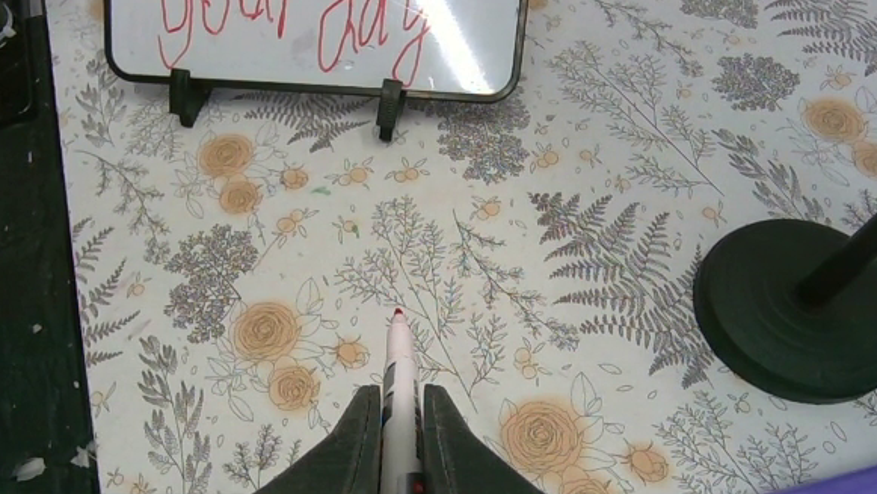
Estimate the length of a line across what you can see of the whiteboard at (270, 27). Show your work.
Real size ~ 29.5 cm
Edges: (106, 27), (523, 27)
Apparent size = 523 - 106 = 417 px
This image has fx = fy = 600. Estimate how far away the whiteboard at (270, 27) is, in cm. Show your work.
Distance = focal length * real size / apparent size = 600 * 29.5 / 417 = 42.4 cm
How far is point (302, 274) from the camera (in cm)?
37.2
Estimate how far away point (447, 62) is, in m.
0.396
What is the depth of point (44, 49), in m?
0.488
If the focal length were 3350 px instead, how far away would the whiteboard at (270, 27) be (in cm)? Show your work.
Distance = focal length * real size / apparent size = 3350 * 29.5 / 417 = 237.0 cm
